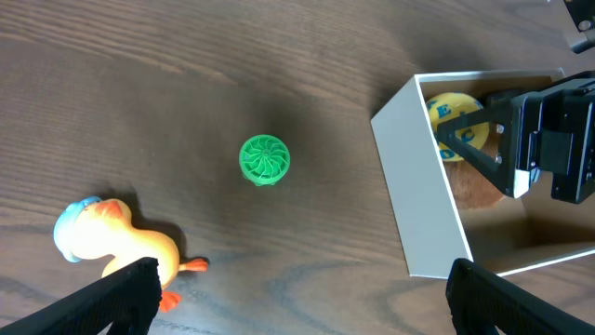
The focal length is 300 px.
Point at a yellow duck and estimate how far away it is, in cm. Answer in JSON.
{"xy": [96, 233], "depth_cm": 24.1}
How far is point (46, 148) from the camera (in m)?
0.292
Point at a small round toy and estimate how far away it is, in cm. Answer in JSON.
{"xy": [449, 105], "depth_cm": 29.2}
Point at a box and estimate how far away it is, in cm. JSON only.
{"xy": [522, 235], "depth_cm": 37.0}
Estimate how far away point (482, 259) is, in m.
0.349
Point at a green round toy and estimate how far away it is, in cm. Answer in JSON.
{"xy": [263, 153], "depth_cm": 30.3}
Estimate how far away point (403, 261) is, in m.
0.333
